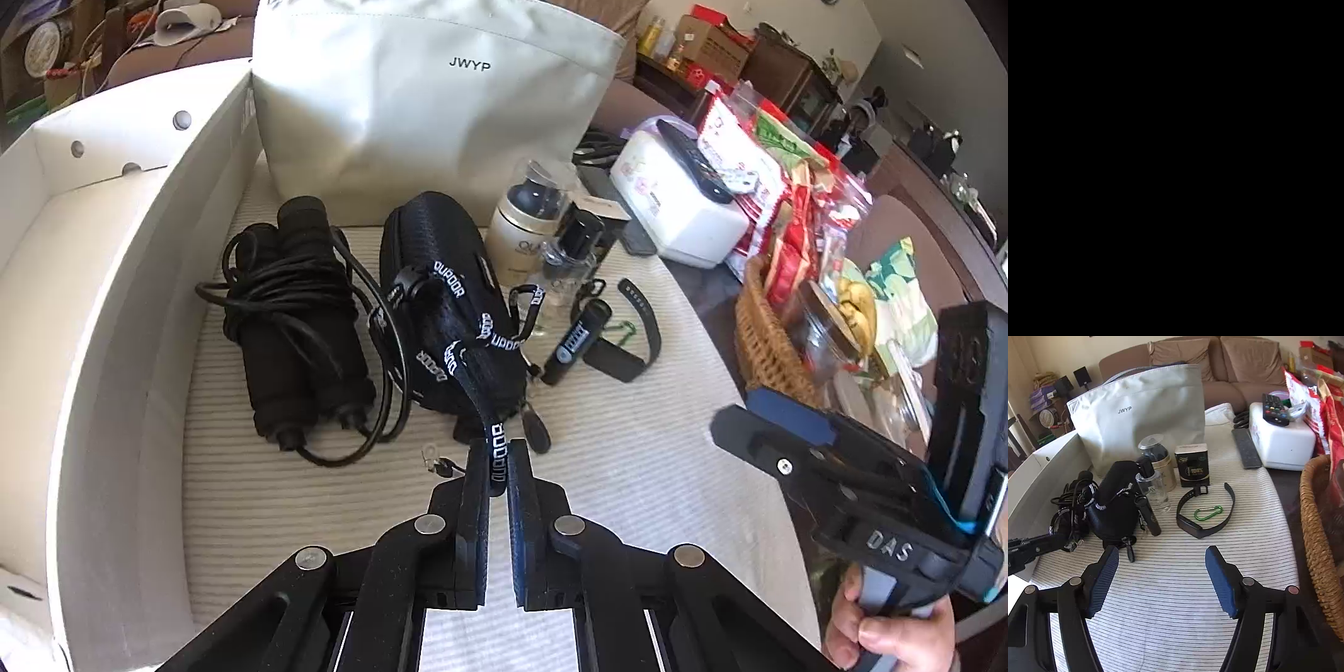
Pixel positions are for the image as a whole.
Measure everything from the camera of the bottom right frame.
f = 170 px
required jaw opening for the black box at (1191,465): 50 millimetres
Euclidean the black wristband at (1188,522)–the black box at (1191,465): 95 millimetres
depth at the green carabiner at (1208,513): 250 millimetres
depth order the black wristband at (1188,522) vs the black box at (1191,465) - farther: The black box
